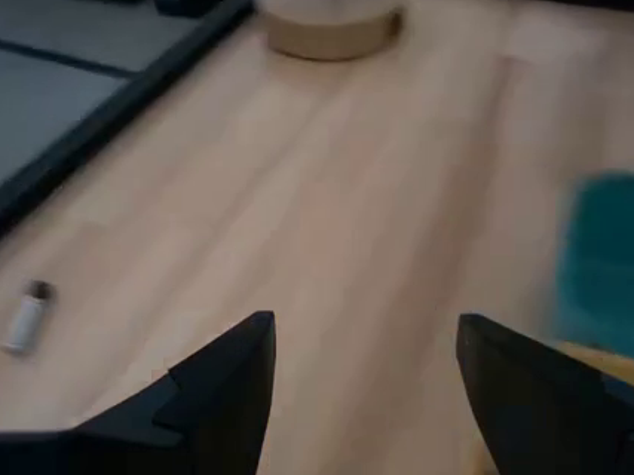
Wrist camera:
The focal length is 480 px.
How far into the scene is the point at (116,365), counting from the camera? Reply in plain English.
From where the picture was taken, the point at (116,365) is about 0.247 m away.
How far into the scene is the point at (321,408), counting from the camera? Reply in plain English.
From where the picture was taken, the point at (321,408) is about 0.225 m away.
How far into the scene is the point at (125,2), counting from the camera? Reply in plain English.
From where the picture was taken, the point at (125,2) is about 2.478 m away.
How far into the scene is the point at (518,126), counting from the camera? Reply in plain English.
From where the picture was taken, the point at (518,126) is about 0.353 m away.
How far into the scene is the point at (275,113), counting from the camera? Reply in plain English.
From where the picture was taken, the point at (275,113) is about 0.382 m away.
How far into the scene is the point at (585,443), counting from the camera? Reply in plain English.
From where the picture was taken, the point at (585,443) is about 0.063 m away.
